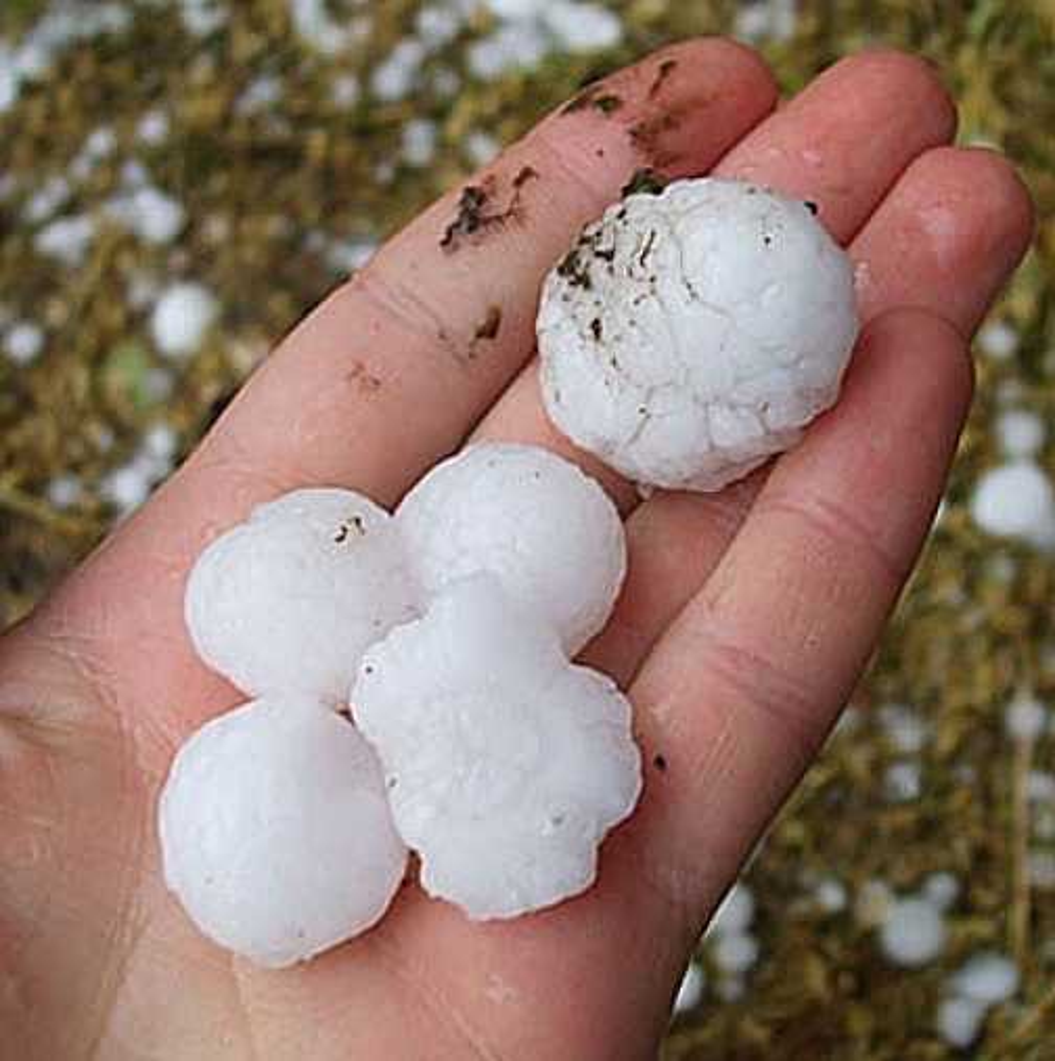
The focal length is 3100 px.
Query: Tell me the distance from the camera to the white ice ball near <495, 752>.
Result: 0.373m.
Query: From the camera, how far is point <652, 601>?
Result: 0.405m.
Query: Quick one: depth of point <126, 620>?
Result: 0.417m.
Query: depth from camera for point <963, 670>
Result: 0.517m.
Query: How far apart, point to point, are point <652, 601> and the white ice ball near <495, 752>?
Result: 0.042m.
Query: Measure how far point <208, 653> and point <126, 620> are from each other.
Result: 0.021m.
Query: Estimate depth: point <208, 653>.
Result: 0.401m.
